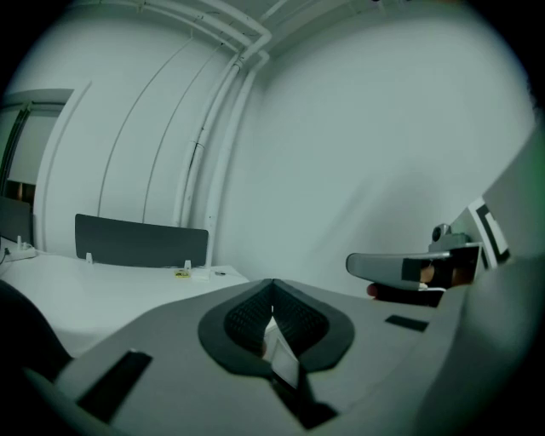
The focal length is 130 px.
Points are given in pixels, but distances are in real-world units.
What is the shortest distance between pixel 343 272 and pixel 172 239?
2.837 ft

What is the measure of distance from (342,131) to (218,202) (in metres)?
0.845

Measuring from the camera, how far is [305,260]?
587 mm

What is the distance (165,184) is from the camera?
66.1 cm

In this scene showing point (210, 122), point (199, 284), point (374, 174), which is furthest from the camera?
point (210, 122)

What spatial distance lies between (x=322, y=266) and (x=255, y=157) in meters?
0.954

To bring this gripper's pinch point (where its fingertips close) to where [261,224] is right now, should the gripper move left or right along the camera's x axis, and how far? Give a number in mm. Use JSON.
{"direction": "left", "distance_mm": 79}

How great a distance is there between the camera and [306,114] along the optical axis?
705 mm

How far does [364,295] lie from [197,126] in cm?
128.1

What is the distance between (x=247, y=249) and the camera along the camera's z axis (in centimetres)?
92.6

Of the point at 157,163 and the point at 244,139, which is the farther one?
the point at 244,139

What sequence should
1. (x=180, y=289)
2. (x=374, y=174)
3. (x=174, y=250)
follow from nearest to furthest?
(x=374, y=174)
(x=180, y=289)
(x=174, y=250)

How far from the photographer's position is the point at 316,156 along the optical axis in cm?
62.1

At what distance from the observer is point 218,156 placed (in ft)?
2.760

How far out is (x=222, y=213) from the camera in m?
0.964

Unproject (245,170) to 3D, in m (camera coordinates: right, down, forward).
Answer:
(-0.232, -0.399, 1.062)

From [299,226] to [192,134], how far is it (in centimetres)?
89.6

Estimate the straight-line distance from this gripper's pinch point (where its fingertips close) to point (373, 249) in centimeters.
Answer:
45.0

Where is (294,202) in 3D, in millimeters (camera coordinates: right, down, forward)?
(117, -80, 687)

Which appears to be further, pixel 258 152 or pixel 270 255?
pixel 258 152

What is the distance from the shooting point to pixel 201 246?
726 mm

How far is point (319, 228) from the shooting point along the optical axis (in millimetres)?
559

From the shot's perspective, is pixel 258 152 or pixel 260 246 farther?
pixel 258 152

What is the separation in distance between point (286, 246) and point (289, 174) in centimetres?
41.9

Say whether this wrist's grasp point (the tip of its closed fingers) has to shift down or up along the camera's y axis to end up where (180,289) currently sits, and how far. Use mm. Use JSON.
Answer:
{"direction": "down", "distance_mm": 278}

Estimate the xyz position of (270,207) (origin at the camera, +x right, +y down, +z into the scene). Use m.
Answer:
(-0.014, -0.061, 0.815)

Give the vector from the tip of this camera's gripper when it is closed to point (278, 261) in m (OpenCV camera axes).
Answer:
(0.027, 0.201, 0.593)
